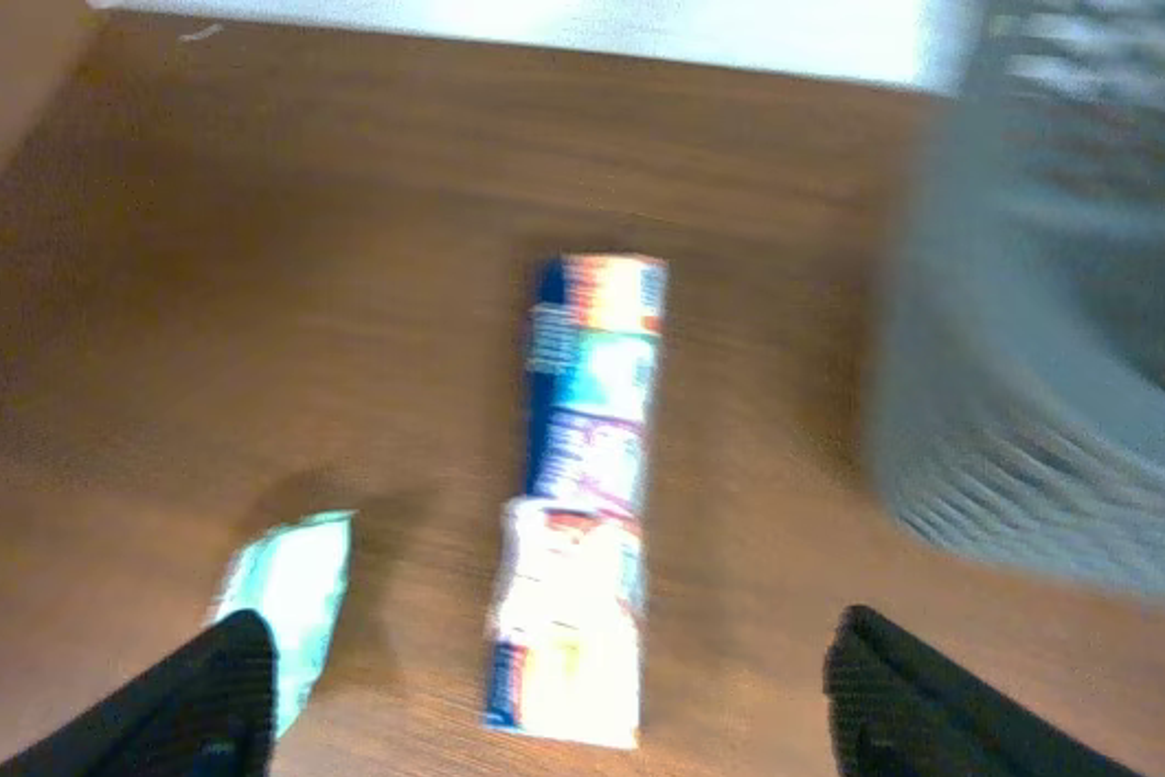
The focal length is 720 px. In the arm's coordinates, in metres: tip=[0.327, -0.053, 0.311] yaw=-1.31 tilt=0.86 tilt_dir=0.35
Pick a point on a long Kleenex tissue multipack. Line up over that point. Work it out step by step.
Long Kleenex tissue multipack: at (571, 582)
Where the gripper would land: (636, 685)
Gap right in the picture ≈ -0.030 m
Gap up in the picture ≈ 0.047 m
Picture right, in the arm's axes = (cos(yaw), sin(yaw)) = (cos(-1.31), sin(-1.31)) = (0.258, -0.966)
Picture up, in the arm's axes = (-sin(yaw), cos(yaw)) = (0.966, 0.258)
Move = gap right · picture right + gap up · picture up = -0.030 · (0.258, -0.966) + 0.047 · (0.966, 0.258) = (0.038, 0.041) m
New position = tip + move = (0.327, -0.053) + (0.038, 0.041) = (0.365, -0.012) m
Length of the move = √(0.038² + 0.041²) = 0.056 m
Lined up before moving (within 0.02 m)? 0.056 ≥ 0.02, so no
